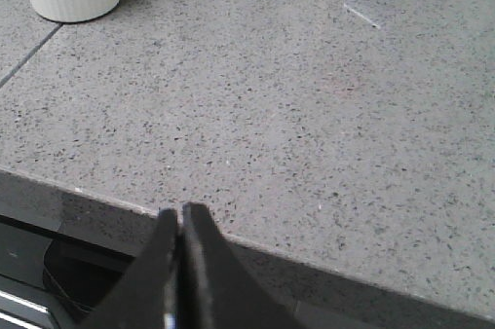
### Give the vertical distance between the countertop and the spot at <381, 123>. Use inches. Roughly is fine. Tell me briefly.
It's 0 in up.

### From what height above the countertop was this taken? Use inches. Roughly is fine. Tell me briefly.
The camera is at 8 in.

